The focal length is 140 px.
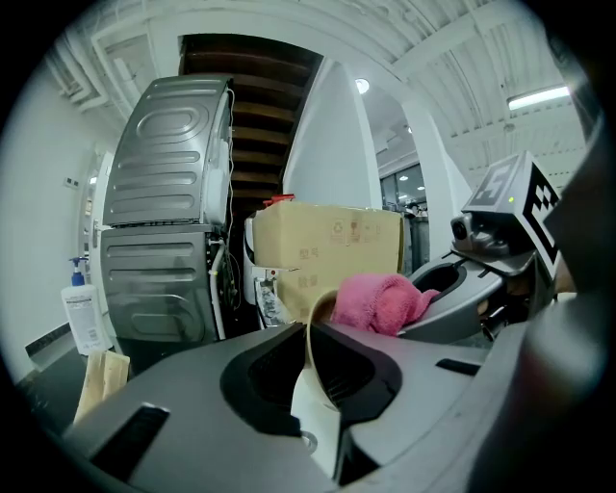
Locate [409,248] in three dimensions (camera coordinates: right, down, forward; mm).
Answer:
(923, 19, 1175)

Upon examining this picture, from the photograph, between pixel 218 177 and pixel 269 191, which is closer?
pixel 218 177

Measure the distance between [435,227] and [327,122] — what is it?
4.442 feet

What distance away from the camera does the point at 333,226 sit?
398 mm

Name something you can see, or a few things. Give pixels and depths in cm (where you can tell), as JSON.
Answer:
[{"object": "cloth", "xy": [381, 299], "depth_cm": 8.5}, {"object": "cream bowl", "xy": [318, 404]}]

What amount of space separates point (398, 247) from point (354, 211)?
30.3 cm

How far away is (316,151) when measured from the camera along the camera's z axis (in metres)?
1.26

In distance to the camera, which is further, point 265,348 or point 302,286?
point 302,286

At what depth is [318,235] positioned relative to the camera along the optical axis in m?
0.38

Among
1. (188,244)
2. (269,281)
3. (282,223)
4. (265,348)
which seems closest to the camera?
(265,348)

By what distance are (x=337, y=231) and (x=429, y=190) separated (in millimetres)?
1350

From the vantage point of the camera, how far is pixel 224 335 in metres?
0.50

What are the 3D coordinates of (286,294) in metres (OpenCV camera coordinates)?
(-0.056, 0.120, 0.355)

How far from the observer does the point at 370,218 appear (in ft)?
1.52

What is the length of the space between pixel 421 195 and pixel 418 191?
0.579 feet

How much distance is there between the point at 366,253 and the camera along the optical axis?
46.8 cm

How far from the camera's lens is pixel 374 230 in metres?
0.48

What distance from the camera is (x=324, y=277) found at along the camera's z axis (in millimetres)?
401
